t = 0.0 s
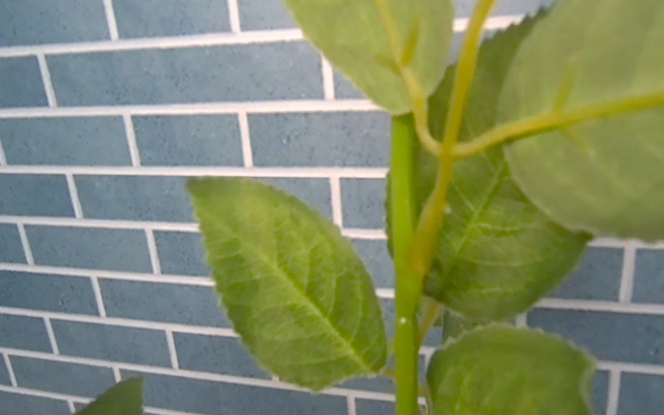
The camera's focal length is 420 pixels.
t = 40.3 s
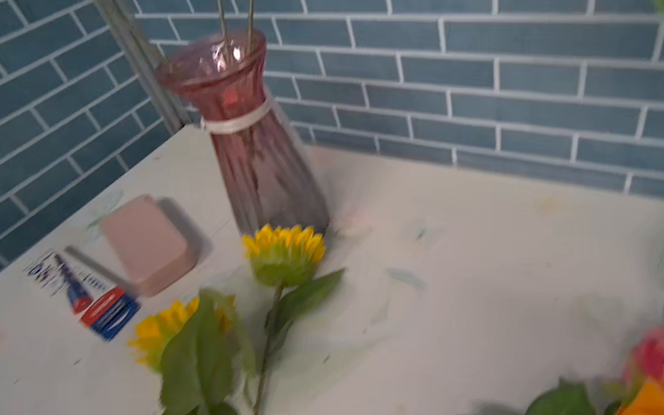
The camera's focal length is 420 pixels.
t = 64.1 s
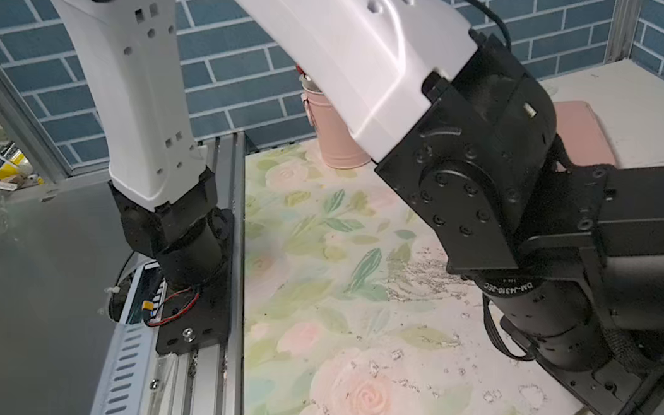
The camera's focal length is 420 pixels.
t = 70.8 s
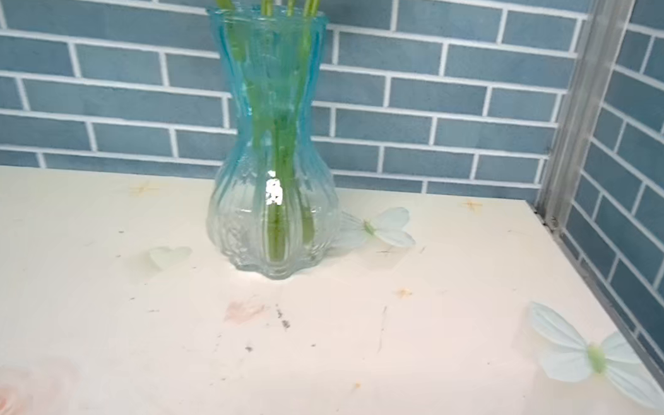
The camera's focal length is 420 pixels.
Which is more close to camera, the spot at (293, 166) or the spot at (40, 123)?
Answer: The spot at (293, 166)
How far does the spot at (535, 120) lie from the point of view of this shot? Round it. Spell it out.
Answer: Twenty-one inches
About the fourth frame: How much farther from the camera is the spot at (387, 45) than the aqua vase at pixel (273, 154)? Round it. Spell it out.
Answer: Six inches
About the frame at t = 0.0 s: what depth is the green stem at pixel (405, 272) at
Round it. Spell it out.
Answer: Three inches
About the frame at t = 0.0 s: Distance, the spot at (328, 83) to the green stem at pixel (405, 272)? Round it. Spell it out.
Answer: Eight inches
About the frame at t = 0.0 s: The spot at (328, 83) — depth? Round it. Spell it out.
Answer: Eleven inches
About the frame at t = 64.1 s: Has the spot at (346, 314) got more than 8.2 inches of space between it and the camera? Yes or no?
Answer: Yes
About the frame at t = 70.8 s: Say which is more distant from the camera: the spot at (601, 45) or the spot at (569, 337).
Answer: The spot at (601, 45)
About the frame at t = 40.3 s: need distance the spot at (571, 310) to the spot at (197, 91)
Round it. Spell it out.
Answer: Fifteen inches
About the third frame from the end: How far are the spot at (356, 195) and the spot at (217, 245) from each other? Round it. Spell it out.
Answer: Seven inches
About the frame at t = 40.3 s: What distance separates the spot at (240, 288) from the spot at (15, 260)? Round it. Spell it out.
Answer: Sixteen inches
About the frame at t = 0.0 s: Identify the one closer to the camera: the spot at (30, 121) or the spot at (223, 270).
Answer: The spot at (223, 270)
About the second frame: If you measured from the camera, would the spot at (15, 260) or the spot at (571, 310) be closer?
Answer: The spot at (571, 310)
